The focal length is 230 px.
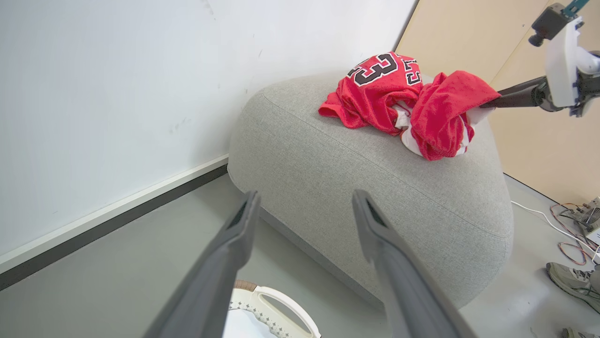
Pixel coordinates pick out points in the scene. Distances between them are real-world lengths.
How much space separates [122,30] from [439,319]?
1.502 feet

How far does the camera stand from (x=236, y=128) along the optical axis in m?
0.481

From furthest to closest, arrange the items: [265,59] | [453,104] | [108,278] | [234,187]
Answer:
[234,187]
[265,59]
[108,278]
[453,104]

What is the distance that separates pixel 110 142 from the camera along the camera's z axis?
384 millimetres

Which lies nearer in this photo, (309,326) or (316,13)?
(309,326)

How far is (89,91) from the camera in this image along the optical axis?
31.8 cm

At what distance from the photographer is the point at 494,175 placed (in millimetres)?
412

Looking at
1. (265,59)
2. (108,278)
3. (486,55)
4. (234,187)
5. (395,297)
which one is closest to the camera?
(395,297)

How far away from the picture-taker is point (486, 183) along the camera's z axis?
1.265 feet

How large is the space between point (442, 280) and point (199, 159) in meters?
0.585

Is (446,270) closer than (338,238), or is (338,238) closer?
(446,270)

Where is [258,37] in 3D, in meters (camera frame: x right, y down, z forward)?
(-0.098, -0.332, 0.527)

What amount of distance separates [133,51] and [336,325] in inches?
24.47

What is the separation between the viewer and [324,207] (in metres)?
0.414

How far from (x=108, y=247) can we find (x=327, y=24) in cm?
83.0

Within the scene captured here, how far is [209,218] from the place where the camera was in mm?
581

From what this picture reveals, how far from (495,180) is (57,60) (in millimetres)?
695

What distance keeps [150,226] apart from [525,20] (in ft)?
5.856

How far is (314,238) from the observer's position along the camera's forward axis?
1.511 feet

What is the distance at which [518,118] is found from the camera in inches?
48.38

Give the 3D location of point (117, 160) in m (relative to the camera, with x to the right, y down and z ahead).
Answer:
(-0.339, -0.035, 0.412)

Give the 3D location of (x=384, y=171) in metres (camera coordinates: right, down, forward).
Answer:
(0.136, -0.013, 0.369)
